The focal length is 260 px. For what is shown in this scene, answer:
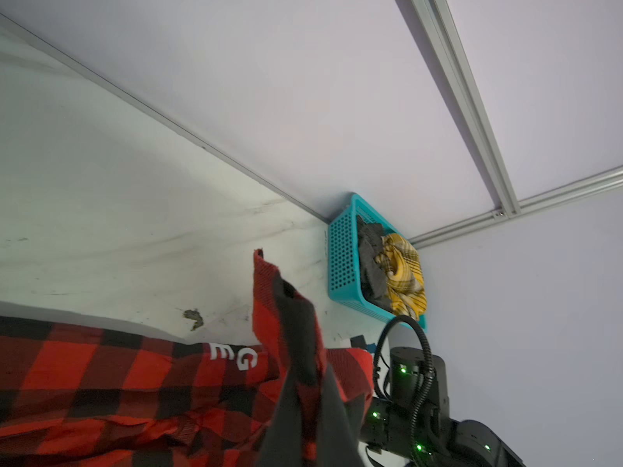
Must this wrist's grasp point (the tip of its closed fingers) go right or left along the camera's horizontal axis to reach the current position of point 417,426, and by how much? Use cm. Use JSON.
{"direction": "right", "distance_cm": 13.6}

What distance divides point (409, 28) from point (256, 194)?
357 mm

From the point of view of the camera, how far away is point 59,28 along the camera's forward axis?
0.336 m

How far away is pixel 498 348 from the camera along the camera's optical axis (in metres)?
0.635

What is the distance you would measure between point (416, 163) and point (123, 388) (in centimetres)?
58.8

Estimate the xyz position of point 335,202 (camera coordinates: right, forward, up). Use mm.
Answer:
(61, 677, 74)

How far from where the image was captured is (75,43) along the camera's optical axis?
0.351 m

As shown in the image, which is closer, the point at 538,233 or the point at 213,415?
the point at 213,415

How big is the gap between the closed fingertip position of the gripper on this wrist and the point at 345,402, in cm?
6.3

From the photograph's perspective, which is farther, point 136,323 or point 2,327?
point 136,323

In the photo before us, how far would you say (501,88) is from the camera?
1.380 ft

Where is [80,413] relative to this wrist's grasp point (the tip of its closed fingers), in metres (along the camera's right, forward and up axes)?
(-0.216, 0.154, -0.108)

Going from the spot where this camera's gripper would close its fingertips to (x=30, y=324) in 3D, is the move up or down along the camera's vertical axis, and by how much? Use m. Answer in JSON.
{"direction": "down", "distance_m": 0.028}

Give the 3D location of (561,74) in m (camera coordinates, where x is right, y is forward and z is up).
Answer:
(0.387, 0.402, 0.231)

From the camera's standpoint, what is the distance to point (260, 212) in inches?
20.83

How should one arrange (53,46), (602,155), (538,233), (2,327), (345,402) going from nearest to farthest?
(345,402) → (2,327) → (53,46) → (602,155) → (538,233)

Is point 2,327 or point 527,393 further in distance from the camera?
point 527,393

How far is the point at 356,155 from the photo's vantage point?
535mm

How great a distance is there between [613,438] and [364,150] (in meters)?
0.682

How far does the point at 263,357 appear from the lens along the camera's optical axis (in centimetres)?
40.9

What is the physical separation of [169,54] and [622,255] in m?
0.924

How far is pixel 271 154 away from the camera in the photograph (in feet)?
1.735

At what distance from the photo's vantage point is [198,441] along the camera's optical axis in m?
0.315

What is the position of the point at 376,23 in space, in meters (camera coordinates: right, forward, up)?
(0.083, 0.331, 0.251)

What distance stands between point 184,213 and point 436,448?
0.445m

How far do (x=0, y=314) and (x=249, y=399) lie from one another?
11.03 inches

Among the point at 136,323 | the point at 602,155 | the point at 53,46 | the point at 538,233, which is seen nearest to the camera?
the point at 136,323
